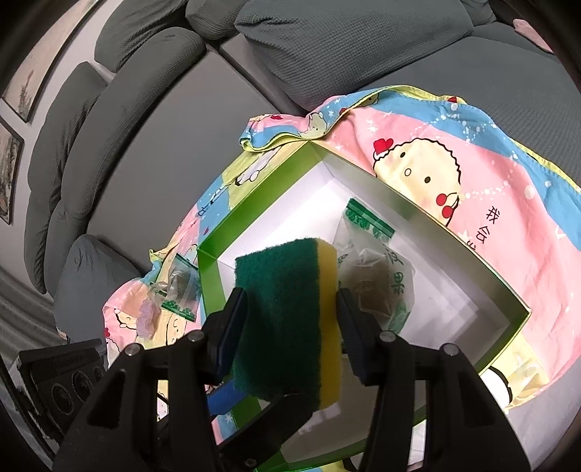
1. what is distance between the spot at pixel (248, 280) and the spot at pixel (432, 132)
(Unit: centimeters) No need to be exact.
~28 cm.
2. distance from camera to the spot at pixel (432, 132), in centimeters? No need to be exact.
~23 cm.
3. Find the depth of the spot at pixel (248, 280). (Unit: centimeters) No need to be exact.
~13 cm.
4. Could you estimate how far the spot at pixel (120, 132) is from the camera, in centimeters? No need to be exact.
~45 cm.
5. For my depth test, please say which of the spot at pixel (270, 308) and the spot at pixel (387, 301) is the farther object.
The spot at pixel (387, 301).
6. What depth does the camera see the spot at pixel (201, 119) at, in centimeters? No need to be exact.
~52 cm.
